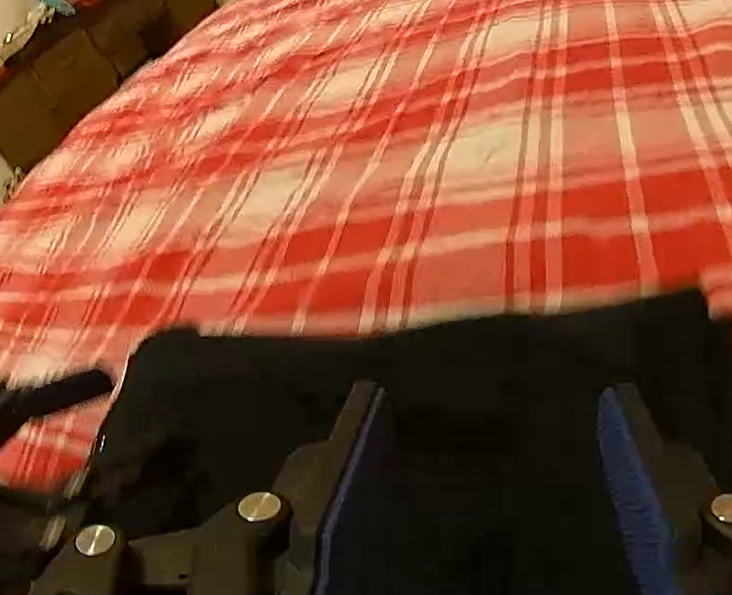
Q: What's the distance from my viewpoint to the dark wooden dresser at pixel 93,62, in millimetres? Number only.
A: 1892
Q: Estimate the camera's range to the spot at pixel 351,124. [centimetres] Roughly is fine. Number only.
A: 43
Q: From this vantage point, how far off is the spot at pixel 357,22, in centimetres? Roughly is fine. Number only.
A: 63
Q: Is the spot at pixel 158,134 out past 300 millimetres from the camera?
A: yes
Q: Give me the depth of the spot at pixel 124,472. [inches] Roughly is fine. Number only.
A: 7
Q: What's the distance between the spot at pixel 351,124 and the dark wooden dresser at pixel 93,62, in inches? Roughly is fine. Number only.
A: 77
